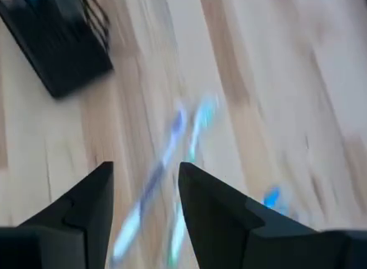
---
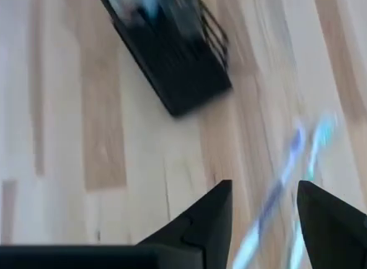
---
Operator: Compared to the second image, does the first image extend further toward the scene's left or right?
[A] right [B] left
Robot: [A] right
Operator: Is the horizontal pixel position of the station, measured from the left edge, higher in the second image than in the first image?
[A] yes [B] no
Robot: [A] yes
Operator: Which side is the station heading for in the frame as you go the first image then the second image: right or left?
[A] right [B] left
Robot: [A] right
